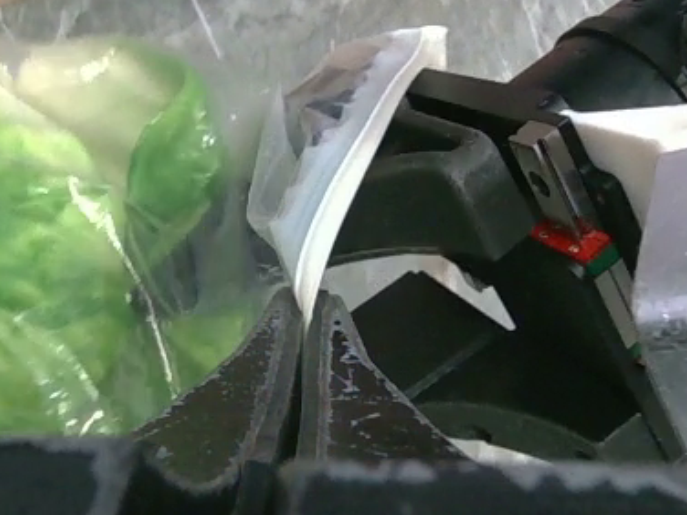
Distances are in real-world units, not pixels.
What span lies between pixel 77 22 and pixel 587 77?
0.926 ft

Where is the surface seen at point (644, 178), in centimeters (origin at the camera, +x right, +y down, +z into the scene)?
(5.3, -1.4, 13.9)

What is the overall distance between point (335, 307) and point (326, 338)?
1.7 cm

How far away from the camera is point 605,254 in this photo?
0.497 ft

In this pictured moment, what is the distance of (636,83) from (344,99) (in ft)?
0.218

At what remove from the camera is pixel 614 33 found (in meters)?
0.183

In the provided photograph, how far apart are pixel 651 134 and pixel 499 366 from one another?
0.238 feet

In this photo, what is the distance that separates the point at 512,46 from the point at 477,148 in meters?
0.462

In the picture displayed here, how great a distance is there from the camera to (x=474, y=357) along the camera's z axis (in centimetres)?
19.2

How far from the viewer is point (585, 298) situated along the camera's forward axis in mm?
157

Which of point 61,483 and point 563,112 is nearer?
point 61,483

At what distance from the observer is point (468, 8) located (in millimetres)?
563

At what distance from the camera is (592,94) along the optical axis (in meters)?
0.175

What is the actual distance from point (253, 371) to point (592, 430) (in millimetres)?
95

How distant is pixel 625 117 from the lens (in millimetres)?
141

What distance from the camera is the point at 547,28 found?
613 mm

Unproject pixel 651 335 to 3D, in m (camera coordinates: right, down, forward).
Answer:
(0.042, 0.011, 0.109)

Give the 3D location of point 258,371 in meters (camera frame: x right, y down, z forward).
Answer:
(-0.011, 0.014, 0.101)

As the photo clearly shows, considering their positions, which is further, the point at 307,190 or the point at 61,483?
the point at 307,190

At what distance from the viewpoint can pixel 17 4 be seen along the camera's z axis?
14.27 inches

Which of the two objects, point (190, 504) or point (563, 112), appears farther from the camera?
point (563, 112)
